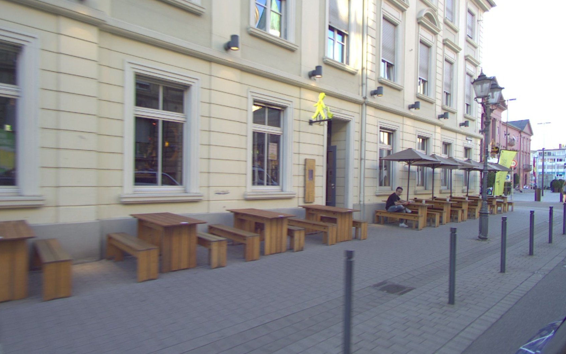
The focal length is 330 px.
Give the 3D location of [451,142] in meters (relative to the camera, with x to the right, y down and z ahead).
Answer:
(8.42, -1.67, 17.25)

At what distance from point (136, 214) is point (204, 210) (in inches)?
62.3

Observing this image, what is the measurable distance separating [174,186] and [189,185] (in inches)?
12.1

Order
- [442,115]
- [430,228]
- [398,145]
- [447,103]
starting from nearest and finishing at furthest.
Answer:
[430,228]
[398,145]
[442,115]
[447,103]

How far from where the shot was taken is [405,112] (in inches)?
519

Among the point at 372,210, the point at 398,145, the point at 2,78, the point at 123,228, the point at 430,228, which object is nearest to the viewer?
the point at 2,78

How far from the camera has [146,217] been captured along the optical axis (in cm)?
572

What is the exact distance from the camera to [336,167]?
1021 centimetres

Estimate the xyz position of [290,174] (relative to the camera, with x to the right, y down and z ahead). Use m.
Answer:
(0.20, -0.07, 9.15)

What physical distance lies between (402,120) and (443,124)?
13.0 ft

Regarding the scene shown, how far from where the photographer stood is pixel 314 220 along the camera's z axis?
8.27m

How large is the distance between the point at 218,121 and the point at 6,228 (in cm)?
436

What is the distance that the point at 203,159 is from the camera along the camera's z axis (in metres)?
7.25

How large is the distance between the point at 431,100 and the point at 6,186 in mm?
15029

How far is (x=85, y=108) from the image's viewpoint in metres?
5.49

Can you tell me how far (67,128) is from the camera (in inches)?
208

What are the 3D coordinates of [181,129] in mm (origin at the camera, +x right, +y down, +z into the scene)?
(-2312, -1037, 7440)

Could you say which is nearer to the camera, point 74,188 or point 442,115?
point 74,188

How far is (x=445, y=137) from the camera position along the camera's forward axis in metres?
16.4

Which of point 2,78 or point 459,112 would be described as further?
point 459,112

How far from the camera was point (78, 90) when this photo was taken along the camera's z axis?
5.39 meters

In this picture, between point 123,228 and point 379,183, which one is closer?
point 123,228

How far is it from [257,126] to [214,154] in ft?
5.23
